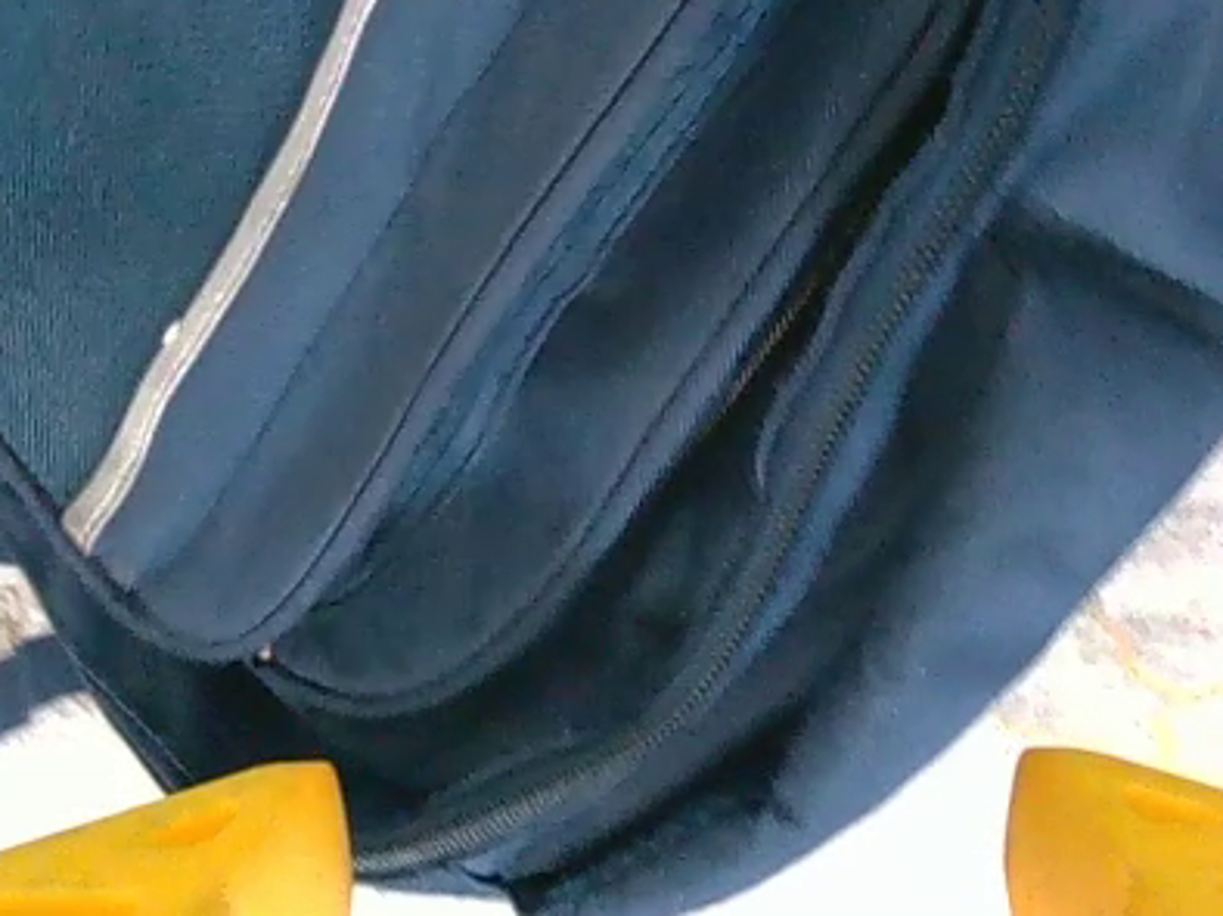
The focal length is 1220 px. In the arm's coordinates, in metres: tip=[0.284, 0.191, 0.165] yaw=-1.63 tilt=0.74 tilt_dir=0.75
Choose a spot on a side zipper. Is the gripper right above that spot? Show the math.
Side zipper: at (907, 234)
Going straight down, the gripper lands at: (1060, 610)
Offset right in the image ≈ -0.010 m
Offset up in the image ≈ 0.054 m
Image right, in the arm's axes = (cos(yaw), sin(yaw)) = (cos(-1.63), sin(-1.63)) = (-0.059, -0.998)
Image up, in the arm's axes = (-sin(yaw), cos(yaw)) = (0.998, -0.059)
Move = offset right × image right + offset up × image up = -0.010 × (-0.059, -0.998) + 0.054 × (0.998, -0.059) = (0.054, 0.007) m
Goal = tip + move = (0.284, 0.191) + (0.054, 0.007) = (0.338, 0.198) m
Distance to move = √(0.054² + 0.007²) = 0.054 m
Lined up (within 0.02 m)? 0.054 ≥ 0.02, so no
